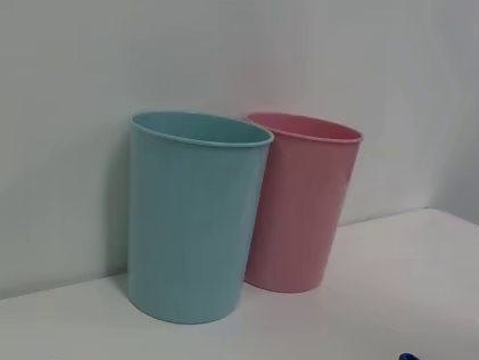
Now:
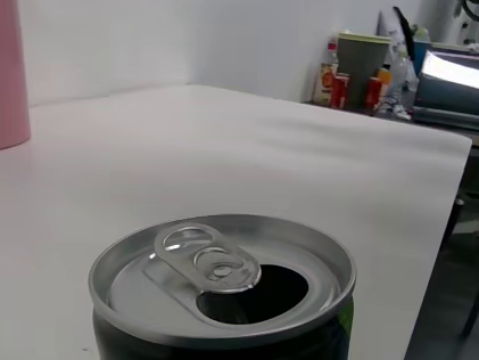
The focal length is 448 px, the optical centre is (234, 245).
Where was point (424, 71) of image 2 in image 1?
out of view
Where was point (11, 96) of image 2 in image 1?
[324, 253]
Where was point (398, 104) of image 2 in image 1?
out of view
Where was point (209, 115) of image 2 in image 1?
[459, 264]
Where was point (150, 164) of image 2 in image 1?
[425, 332]
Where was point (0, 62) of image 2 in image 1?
[326, 232]
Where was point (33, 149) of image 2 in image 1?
[329, 294]
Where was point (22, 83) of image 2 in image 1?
[332, 243]
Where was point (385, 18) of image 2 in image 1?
out of view
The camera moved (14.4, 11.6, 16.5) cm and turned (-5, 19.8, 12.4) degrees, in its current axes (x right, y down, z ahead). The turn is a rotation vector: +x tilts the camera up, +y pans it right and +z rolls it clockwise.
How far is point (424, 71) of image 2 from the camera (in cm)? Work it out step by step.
Match in image 1: out of view, so can't triangulate
Depth: about 174.1 cm
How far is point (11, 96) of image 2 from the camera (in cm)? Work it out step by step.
Match in image 1: (324, 253)
Lens distortion: small
Corrected for the turn = (324, 253) rotated by (5, -19.8, -12.4) degrees = (164, 211)
Parallax in x = 164 - 11 = 153 px
Pixels from centre = 164 - 234 = -70 px
Depth = (focal length * move right - pixels from centre * move ahead) / parallax = (448 * 14.4 - (-70) * 16.5) / 153 = (6451.2 - (-1155)) / 153 = 7606.2 / 153 = 49.7 cm
